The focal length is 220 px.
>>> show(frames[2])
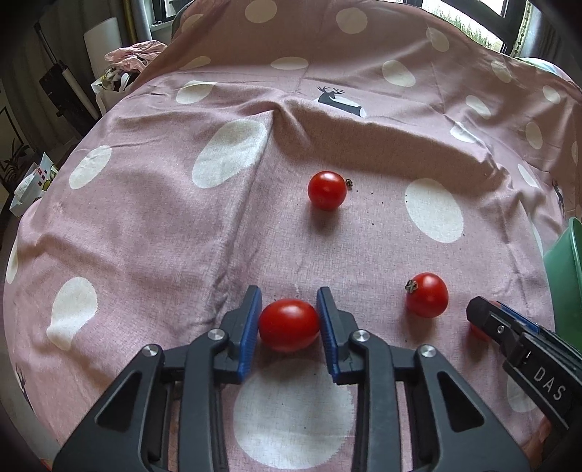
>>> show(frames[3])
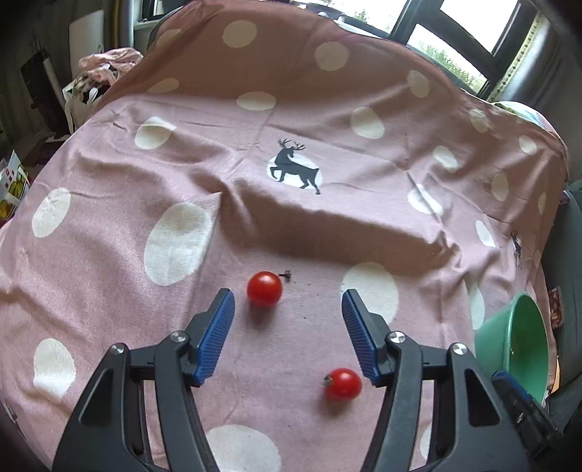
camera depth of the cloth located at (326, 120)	31.7 centimeters.
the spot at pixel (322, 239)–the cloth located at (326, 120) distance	22.3 centimeters.
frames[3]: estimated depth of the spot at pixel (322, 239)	20.1 centimeters.
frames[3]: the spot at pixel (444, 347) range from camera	16.7 centimeters.
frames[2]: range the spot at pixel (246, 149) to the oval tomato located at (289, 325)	11.6 centimeters.
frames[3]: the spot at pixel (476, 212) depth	34.2 centimeters.
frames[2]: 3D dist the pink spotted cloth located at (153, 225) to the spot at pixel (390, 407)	16.5 centimeters.
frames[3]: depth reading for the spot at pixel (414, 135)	34.4 centimeters.
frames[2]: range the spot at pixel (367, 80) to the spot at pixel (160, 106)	31.0 centimeters.
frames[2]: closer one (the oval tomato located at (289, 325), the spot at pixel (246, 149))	The oval tomato located at (289, 325).
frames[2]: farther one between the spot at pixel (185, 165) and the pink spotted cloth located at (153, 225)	The spot at pixel (185, 165).
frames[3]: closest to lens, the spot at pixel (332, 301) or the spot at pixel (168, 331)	The spot at pixel (168, 331).
